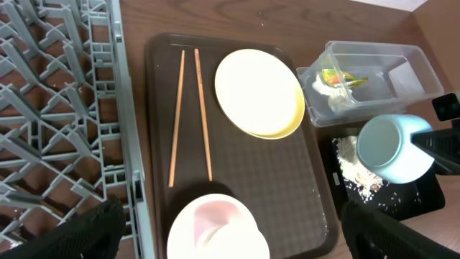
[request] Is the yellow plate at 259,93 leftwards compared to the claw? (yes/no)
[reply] no
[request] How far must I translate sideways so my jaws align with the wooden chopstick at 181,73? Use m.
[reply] 0.088 m to the left
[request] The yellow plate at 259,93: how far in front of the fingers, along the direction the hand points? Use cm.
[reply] around 36.6 cm
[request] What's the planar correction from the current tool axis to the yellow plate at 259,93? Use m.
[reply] 0.054 m to the right, 0.064 m down
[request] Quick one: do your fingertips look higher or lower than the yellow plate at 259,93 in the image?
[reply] lower
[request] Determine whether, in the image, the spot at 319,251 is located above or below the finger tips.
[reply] below
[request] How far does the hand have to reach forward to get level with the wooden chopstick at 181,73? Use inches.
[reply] around 13.4 in
